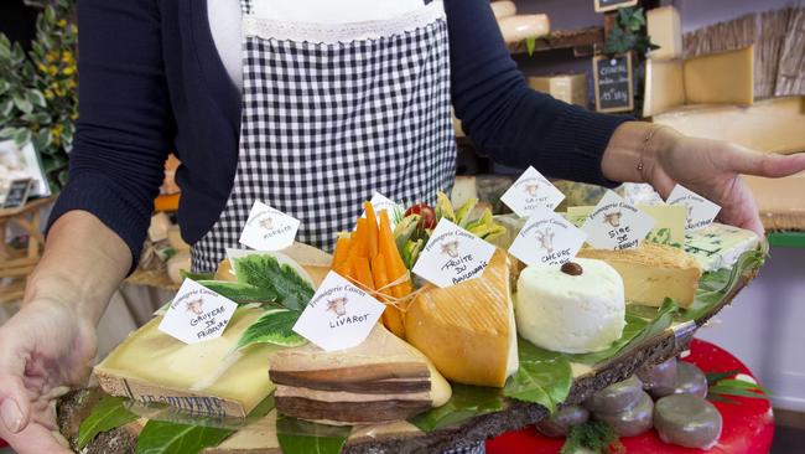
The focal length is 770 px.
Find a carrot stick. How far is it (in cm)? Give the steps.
Position in the image: (389, 309)
Opposite edges: (375, 257), (399, 336)
Size in pixels = √((399 − 375)² + (336 − 257)²) = 83 px
Physical size ≈ 7.5 cm
Depth = focal length × physical size ÷ size in pixels = 770 × 7.5 ÷ 83 = 69.6 cm
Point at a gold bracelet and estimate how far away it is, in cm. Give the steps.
Position in the image: (645, 146)
Opposite edges: (640, 179), (655, 125)
Size in pixels = √((655 − 640)² + (179 − 125)²) = 56 px
Physical size ≈ 6.0 cm
Depth = focal length × physical size ÷ size in pixels = 770 × 6.0 ÷ 56 = 82.5 cm
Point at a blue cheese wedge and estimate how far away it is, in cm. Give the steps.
Position in the image: (720, 244)
Opposite edges: (685, 249), (759, 241)
Size in pixels = √((759 − 685)² + (249 − 241)²) = 74 px
Physical size ≈ 8.0 cm
Depth = focal length × physical size ÷ size in pixels = 770 × 8.0 ÷ 74 = 83.2 cm
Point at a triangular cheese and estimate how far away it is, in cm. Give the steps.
Position in the image: (468, 326)
Opposite edges: (453, 380), (496, 251)
Size in pixels = √((496 − 453)² + (380 − 251)²) = 136 px
Physical size ≈ 11.5 cm
Depth = focal length × physical size ÷ size in pixels = 770 × 11.5 ÷ 136 = 65.1 cm
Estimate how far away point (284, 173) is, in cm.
84.3
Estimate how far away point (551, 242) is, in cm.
73.7
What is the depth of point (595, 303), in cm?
68.7
